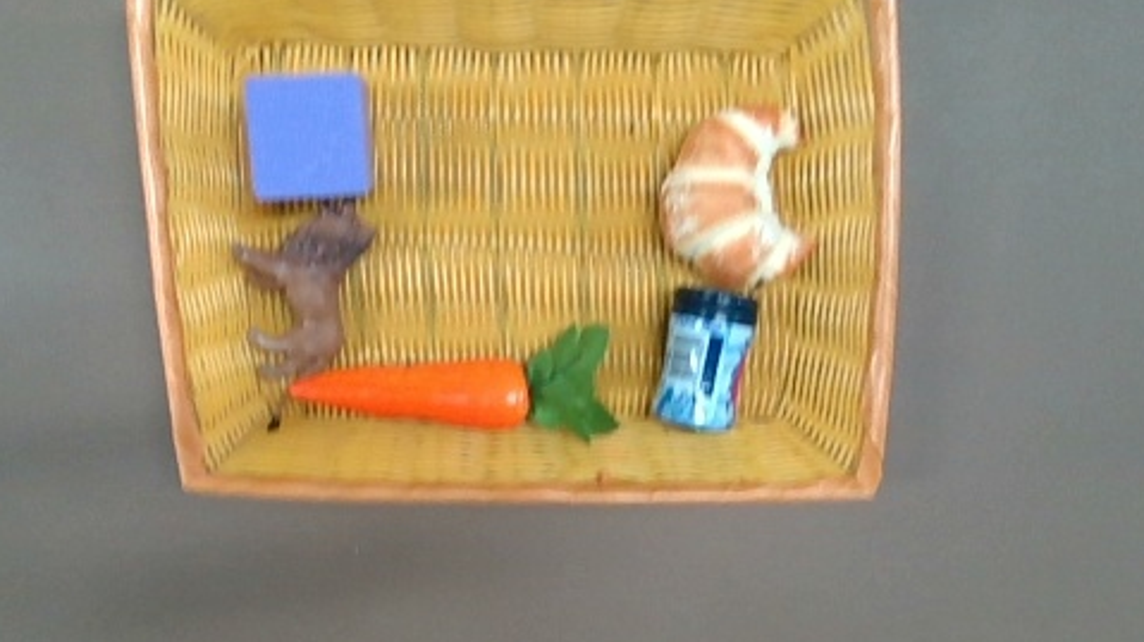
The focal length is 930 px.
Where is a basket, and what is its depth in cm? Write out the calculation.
Location: (540, 77)
Edges: (149, 224), (896, 224)
Span in pixels = 896 - 149 = 747 px
Real span ≈ 39.6 cm
Distance from the camera = focal length * real span / span in pixels = 930 * 39.6 / 747 = 49.3 cm
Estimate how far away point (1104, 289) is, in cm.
54.9
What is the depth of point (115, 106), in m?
0.54
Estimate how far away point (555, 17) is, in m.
0.50
